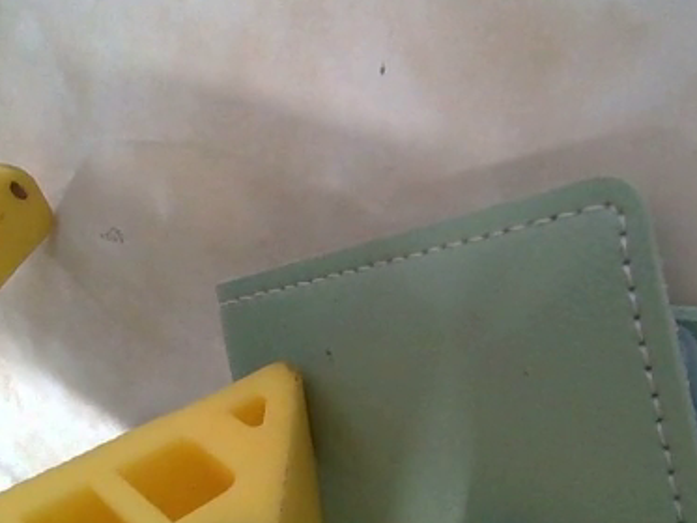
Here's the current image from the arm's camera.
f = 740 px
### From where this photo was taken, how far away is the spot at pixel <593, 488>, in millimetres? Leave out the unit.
83

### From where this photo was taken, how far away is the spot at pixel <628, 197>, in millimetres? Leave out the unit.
79

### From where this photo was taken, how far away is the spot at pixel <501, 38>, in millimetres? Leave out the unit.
92

